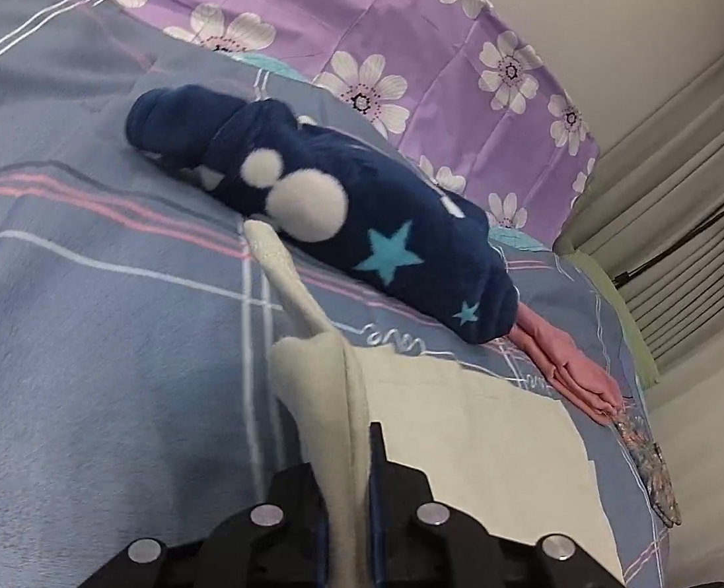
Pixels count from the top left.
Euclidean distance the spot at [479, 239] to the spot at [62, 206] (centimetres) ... 33.0
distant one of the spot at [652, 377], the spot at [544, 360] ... spot at [652, 377]
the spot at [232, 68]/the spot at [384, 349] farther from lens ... spot at [232, 68]
